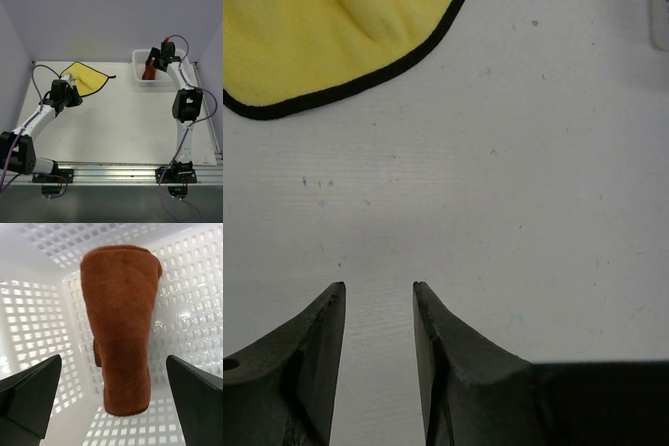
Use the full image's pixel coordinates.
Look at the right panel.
The gripper needs to line up with the flat yellow dark-edged towel @ (320, 41); what side-to-side move does that take? In cm, please. Leave out the unit. Use signs: + is right.
-4.6
Tool tip moves 14 centimetres along its heading. Still short of the flat yellow dark-edged towel @ (320, 41) afterwards? (yes/no)
Yes.
